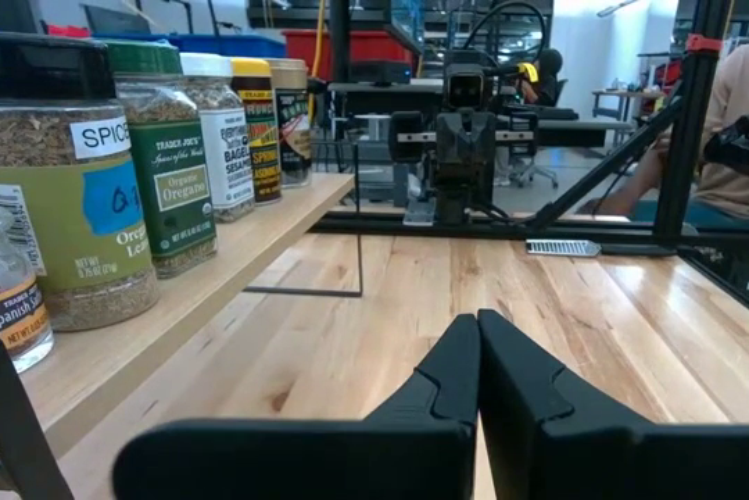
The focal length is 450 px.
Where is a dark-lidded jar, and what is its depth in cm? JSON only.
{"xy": [160, 106], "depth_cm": 20.5}
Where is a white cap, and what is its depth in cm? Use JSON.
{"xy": [203, 64], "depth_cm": 27.6}
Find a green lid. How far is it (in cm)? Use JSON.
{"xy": [150, 57], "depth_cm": 19.8}
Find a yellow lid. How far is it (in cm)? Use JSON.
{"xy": [248, 67], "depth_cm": 32.4}
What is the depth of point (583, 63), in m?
4.599
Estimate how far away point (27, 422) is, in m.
0.124
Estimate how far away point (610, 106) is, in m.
4.537
